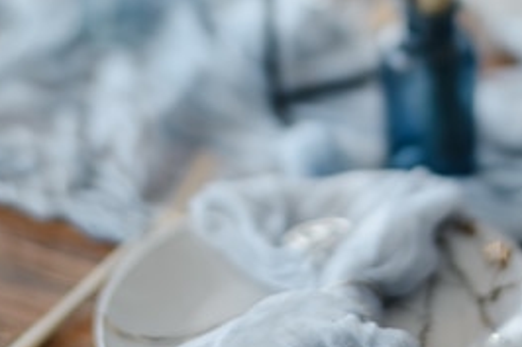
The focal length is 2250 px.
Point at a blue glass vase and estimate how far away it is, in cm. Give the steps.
Location: (430, 93)
Edges: (428, 14), (432, 171)
Span in pixels = sqrt((432 - 428)^2 + (171 - 14)^2) = 157 px
Physical span: about 8.9 cm
Distance from the camera = focal length * physical span / span in pixels = 2250 * 8.9 / 157 = 127.5 cm
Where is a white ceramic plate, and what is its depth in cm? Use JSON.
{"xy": [442, 316], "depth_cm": 113.4}
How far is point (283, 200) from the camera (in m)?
1.190
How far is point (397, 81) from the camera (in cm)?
127.9
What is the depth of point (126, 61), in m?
1.420
